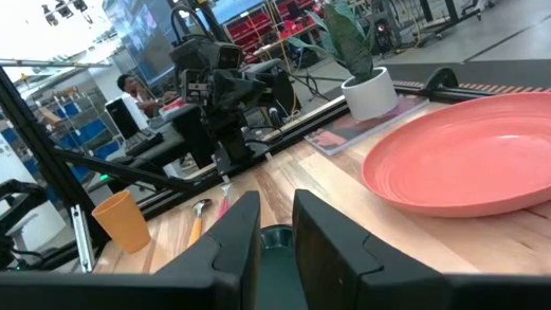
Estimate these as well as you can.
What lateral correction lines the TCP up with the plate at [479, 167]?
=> Right: 267 millimetres.
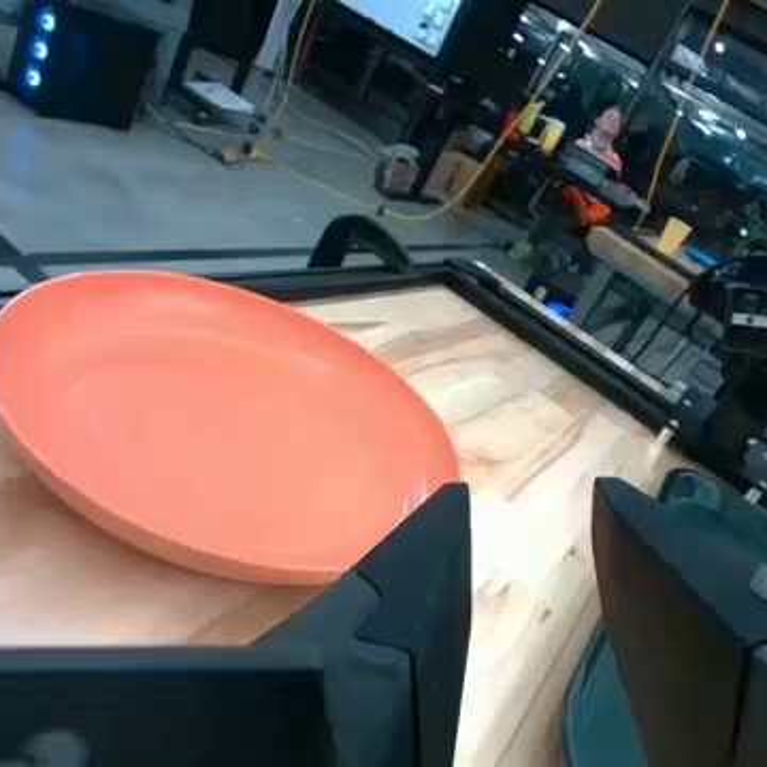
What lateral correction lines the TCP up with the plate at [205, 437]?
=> Left: 152 millimetres.
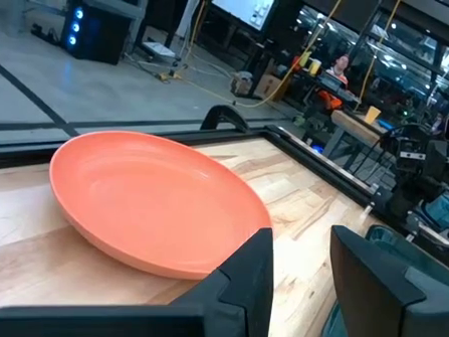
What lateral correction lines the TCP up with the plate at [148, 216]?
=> Left: 148 millimetres.
